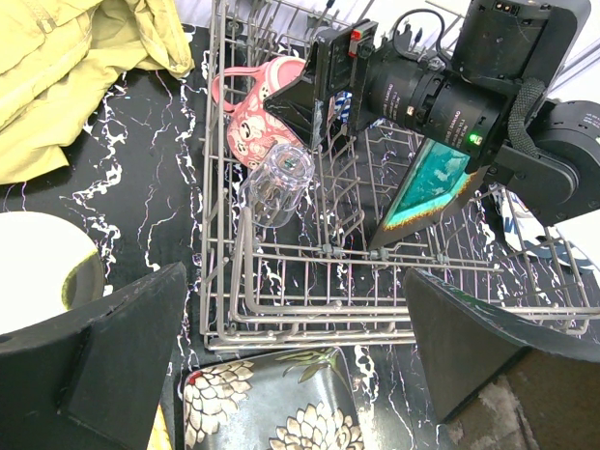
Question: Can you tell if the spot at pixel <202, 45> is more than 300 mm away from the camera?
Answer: Yep.

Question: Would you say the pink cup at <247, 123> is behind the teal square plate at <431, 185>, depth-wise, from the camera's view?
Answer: Nope.

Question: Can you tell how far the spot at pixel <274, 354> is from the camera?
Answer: The camera depth at the spot at pixel <274, 354> is 427 mm.

